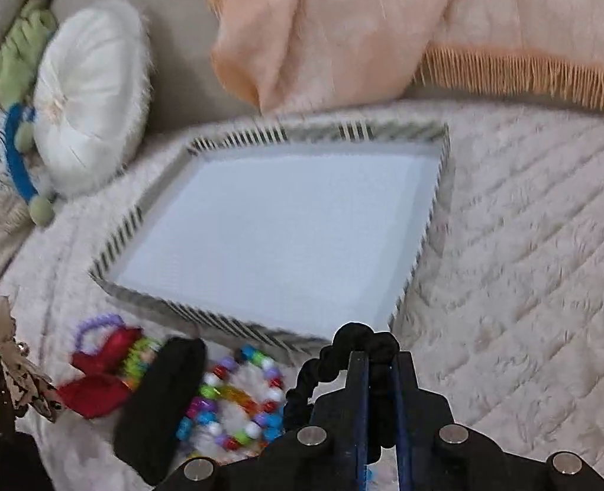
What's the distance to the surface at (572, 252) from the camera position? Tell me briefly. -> Seen from the camera, the surface at (572, 252) lies at a depth of 21.3 centimeters.
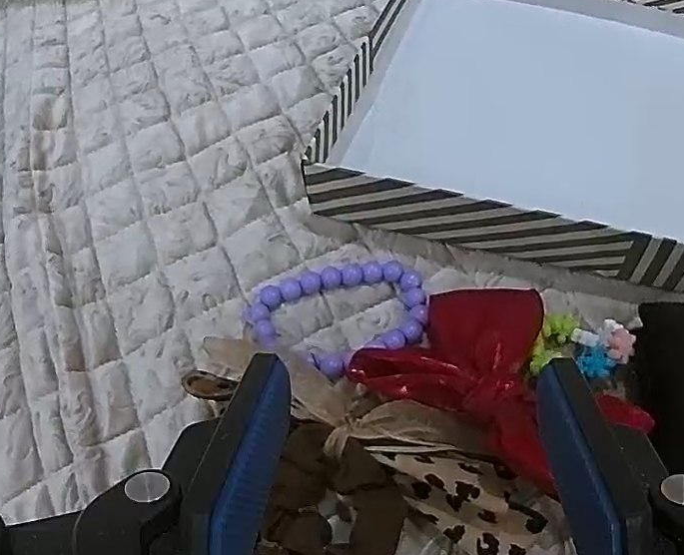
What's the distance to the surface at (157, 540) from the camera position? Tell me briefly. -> Seen from the camera, the surface at (157, 540) lies at a depth of 7.7 centimeters.
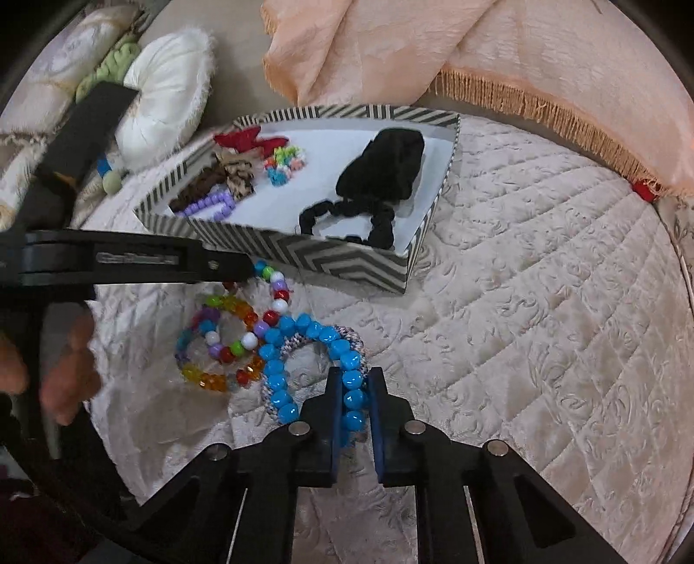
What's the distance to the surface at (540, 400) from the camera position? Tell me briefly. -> Seen from the camera, the surface at (540, 400) lies at a depth of 10.9 centimeters.
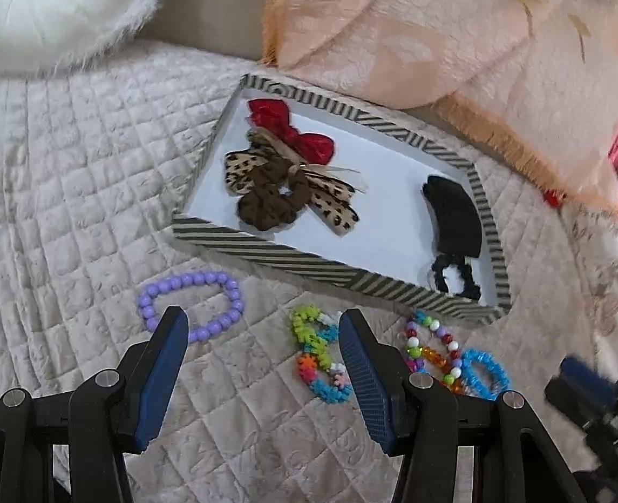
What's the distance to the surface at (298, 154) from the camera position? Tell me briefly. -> Seen from the camera, the surface at (298, 154) lies at a depth of 33.0 centimeters.
